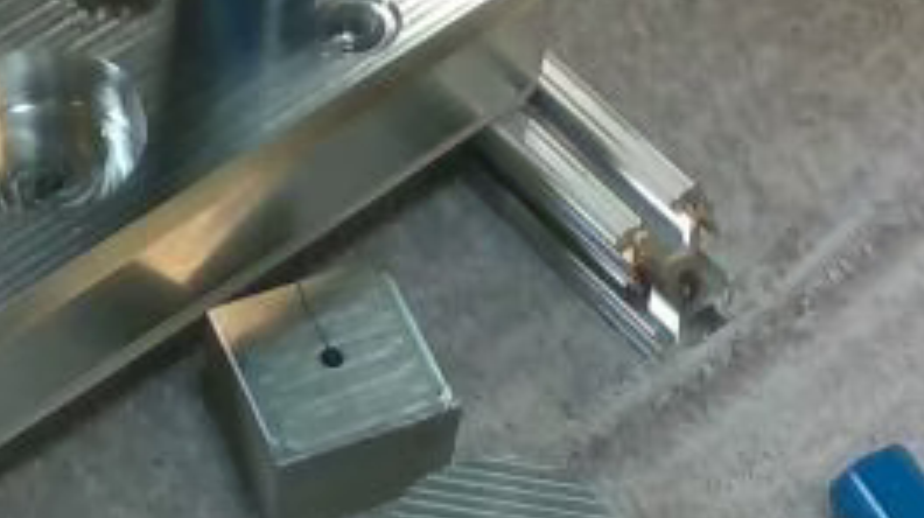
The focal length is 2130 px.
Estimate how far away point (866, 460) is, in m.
0.43
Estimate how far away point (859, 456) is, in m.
0.44
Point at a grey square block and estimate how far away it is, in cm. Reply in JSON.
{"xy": [341, 411], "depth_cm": 41.4}
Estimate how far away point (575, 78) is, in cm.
46.2
